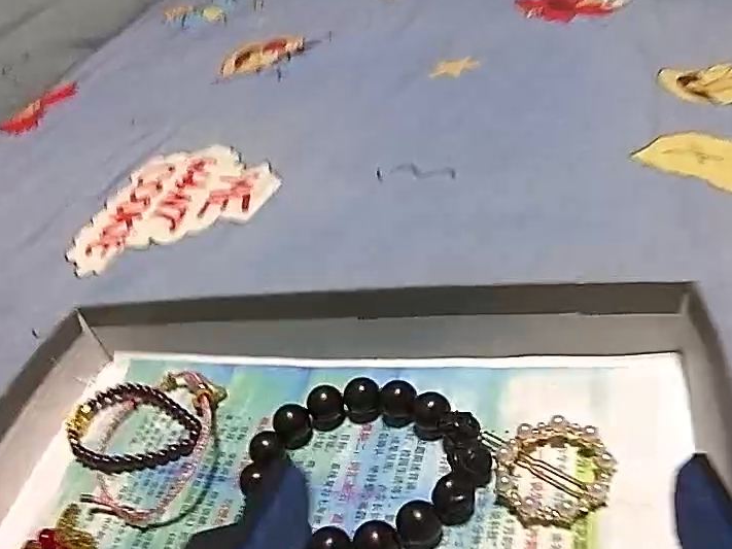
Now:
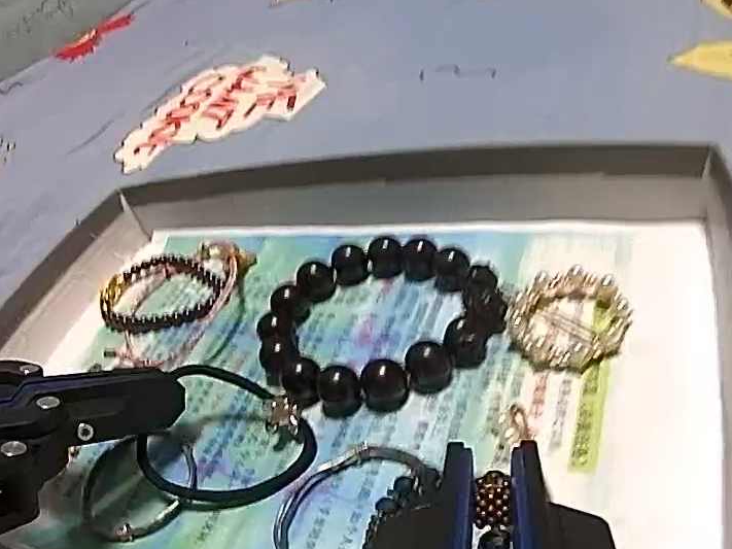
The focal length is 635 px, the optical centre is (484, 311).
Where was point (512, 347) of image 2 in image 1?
[499, 501]
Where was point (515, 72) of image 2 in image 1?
[475, 172]
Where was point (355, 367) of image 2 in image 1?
[347, 529]
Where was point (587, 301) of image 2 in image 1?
[569, 447]
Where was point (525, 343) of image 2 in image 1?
[513, 498]
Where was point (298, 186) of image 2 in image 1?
[265, 319]
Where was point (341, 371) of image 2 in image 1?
[333, 534]
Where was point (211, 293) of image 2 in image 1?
[183, 431]
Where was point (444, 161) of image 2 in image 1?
[417, 298]
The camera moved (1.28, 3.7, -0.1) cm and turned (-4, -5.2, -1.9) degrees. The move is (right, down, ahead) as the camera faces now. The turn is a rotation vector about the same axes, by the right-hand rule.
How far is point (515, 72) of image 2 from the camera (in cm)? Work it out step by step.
In image 1: (475, 172)
Lens distortion: too large to triangulate
Depth ≈ 37.1 cm
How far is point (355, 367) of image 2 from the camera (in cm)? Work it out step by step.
In image 1: (347, 529)
Lens distortion: too large to triangulate
Depth ≈ 21.1 cm
